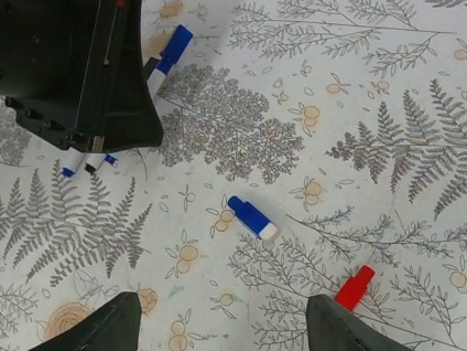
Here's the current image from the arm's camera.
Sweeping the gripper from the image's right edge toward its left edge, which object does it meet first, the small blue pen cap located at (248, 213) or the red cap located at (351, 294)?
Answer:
the red cap
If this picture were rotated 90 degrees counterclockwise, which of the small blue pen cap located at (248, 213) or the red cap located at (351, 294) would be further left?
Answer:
the small blue pen cap
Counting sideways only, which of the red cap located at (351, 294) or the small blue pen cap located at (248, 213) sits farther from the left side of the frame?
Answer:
the red cap
